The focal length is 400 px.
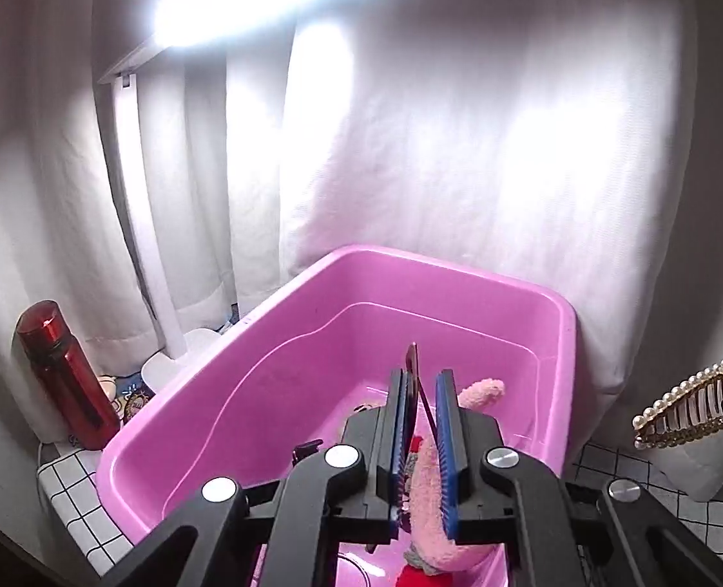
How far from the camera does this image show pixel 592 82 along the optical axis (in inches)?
8.79

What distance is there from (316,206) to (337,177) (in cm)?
3.4

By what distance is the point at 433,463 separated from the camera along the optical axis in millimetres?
279

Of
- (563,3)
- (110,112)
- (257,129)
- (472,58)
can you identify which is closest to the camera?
(563,3)

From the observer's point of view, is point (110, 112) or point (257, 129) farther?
point (257, 129)

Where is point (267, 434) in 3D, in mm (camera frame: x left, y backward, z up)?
(92, -352, -132)

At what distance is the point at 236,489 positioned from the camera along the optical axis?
67 millimetres

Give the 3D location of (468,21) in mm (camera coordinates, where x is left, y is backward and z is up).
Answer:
(-87, -284, 245)

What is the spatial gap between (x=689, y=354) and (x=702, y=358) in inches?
0.66

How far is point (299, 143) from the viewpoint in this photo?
0.342 meters

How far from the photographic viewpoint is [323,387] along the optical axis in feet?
1.408

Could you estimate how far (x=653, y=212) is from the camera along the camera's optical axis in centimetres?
21.4

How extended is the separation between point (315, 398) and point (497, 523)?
1.226 ft

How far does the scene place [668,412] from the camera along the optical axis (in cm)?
12.0

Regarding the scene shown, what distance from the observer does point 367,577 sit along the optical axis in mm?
293

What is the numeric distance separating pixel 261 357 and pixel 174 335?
24.5 centimetres

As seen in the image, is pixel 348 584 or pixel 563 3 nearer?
pixel 563 3

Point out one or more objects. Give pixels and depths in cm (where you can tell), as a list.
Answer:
- pink plush toy (430,508)
- white cylinder (704,463): 27.1 cm
- lit white desk lamp (136,212): 39.7 cm
- open pink tub (543,315): 34.5 cm
- red bottle (66,372)
- black-grid cloth (711,533): 24.9 cm
